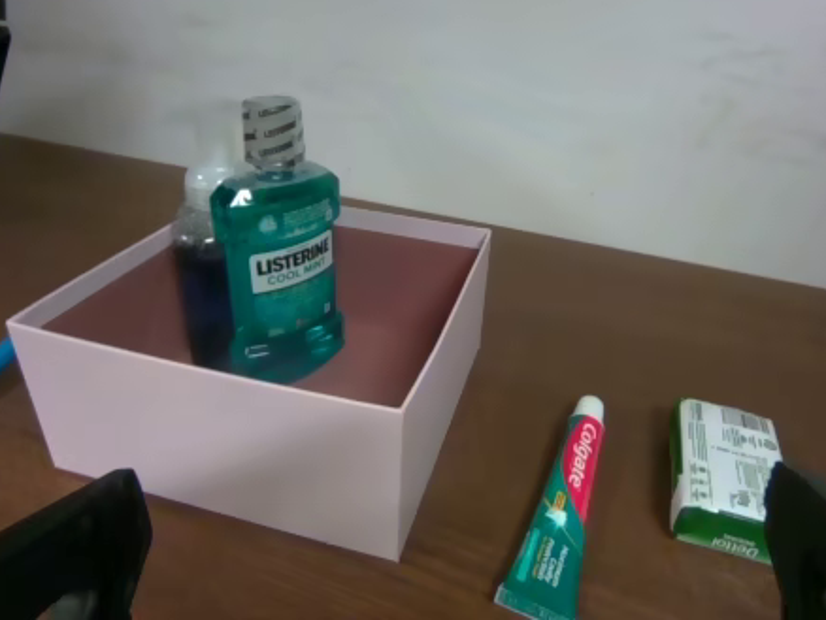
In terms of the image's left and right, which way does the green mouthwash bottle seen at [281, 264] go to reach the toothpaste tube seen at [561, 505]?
right
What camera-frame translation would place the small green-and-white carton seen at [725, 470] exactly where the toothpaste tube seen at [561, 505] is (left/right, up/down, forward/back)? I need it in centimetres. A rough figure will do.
left: 9cm, down: 1cm, back: 1cm
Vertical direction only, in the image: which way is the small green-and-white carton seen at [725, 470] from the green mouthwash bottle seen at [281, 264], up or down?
down
